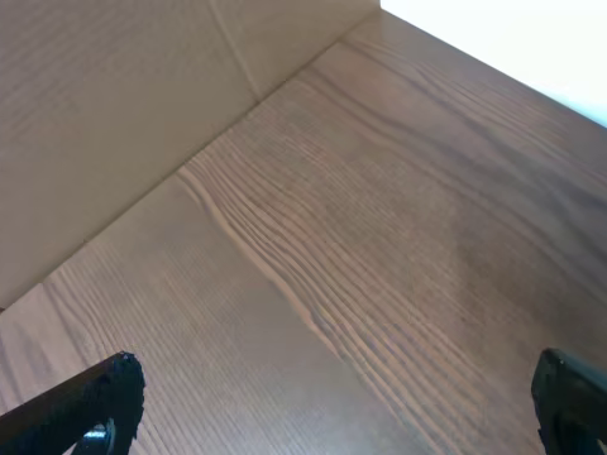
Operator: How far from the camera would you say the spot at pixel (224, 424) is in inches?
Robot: 14.4 in.
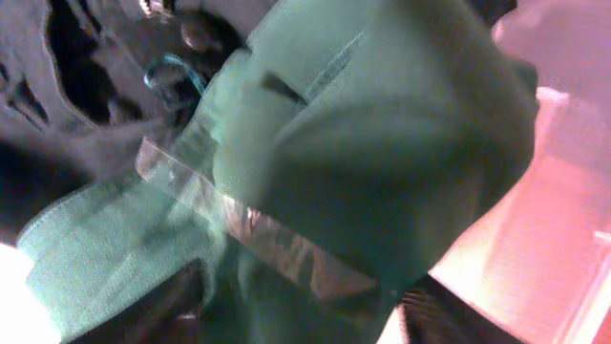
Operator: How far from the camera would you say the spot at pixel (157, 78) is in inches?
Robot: 6.2 in.
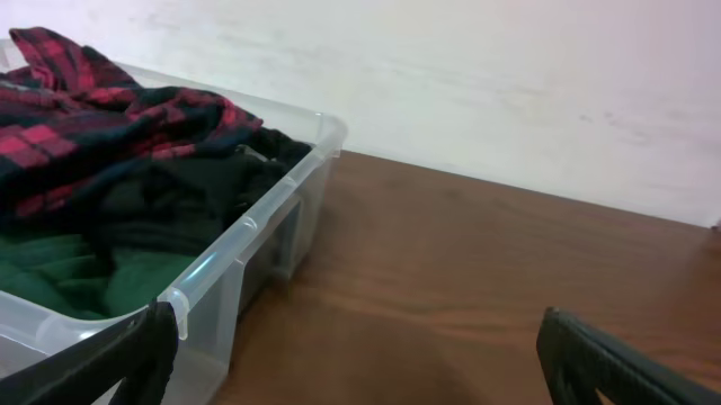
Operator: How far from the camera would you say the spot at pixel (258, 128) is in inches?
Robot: 11.1 in.
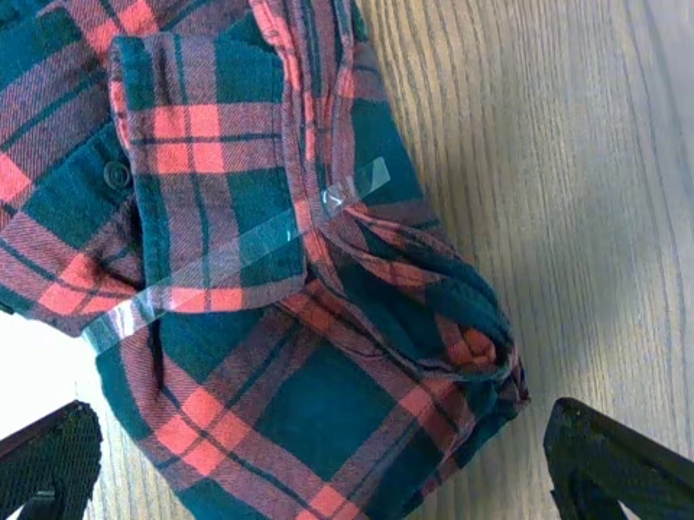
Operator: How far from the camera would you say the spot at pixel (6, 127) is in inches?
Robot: 6.1 in.
